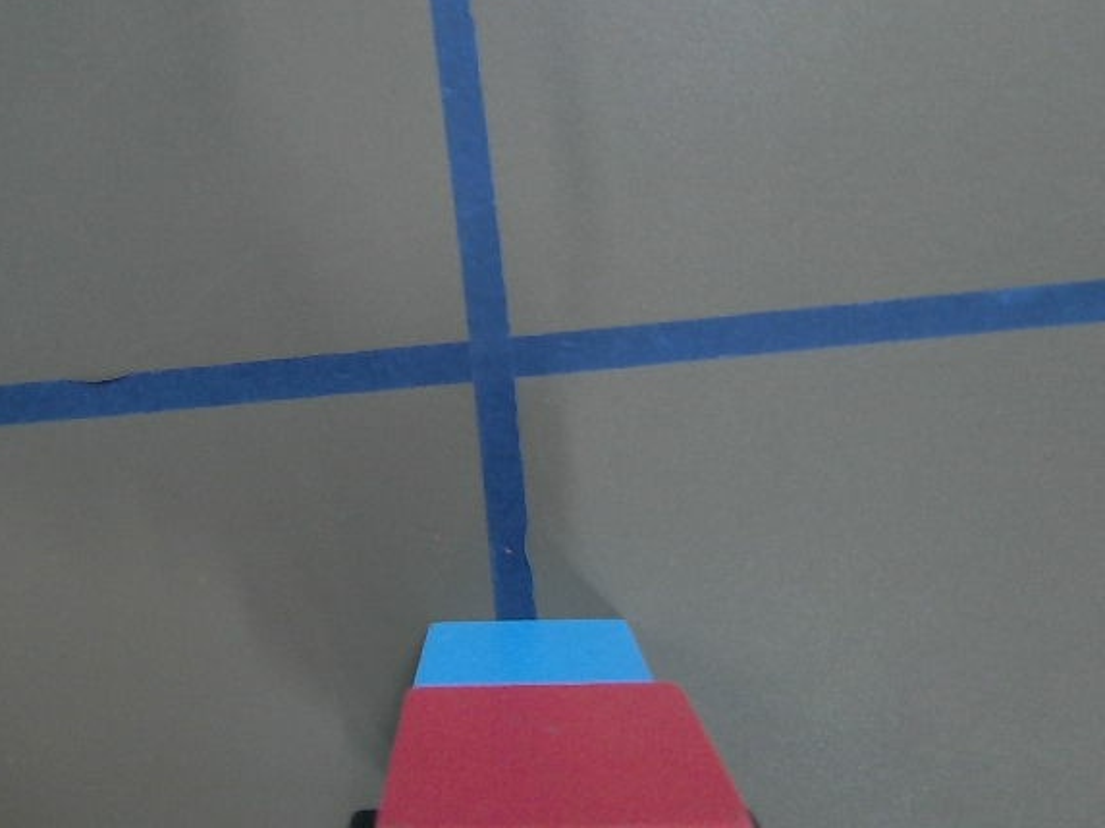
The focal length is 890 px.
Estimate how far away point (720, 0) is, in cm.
21.6
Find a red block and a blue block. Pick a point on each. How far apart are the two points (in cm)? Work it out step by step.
Red block: at (592, 755), depth: about 14.8 cm
Blue block: at (596, 655), depth: about 19.5 cm
Gap in the image plane: about 0.7 cm
Depth gap = 19.5 - 14.8 = 4.7 cm
Straight-line distance = sqrt(gap in the image plane^2 + depth gap^2) = sqrt(0.7^2 + 4.7^2) = 4.8 cm
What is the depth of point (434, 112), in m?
0.218
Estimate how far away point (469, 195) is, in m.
0.219
